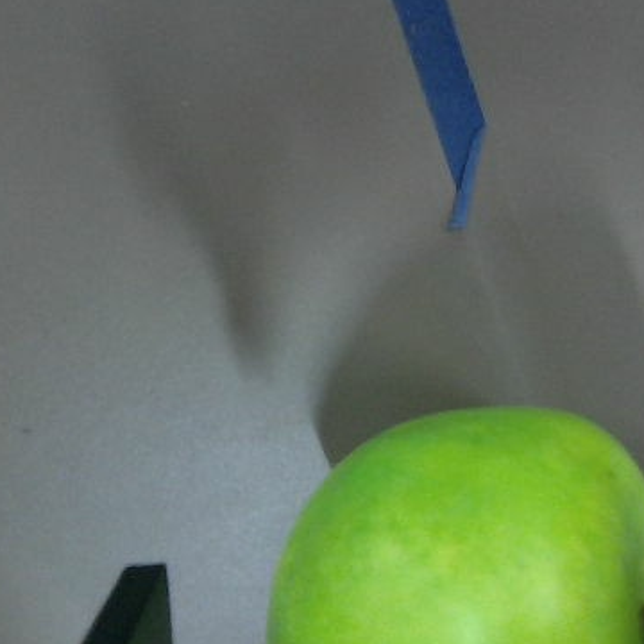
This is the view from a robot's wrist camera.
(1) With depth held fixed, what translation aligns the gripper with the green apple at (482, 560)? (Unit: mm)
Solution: Right by 8 mm, then up by 17 mm
